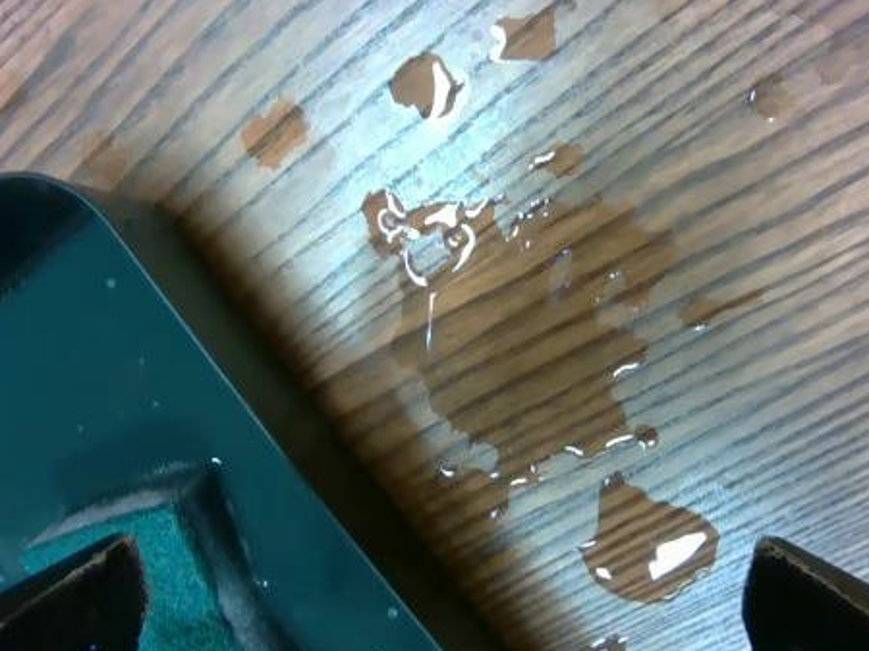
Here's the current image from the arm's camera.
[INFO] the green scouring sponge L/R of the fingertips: Left.
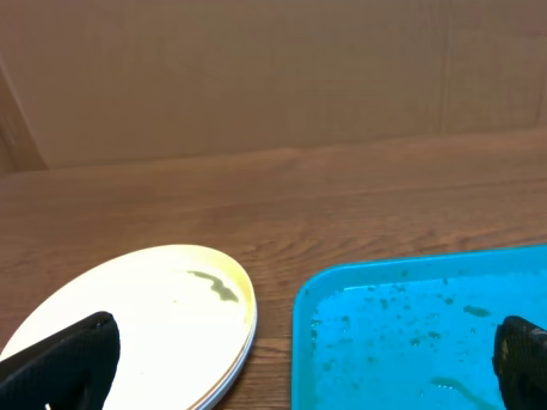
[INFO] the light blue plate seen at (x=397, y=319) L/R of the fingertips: Right.
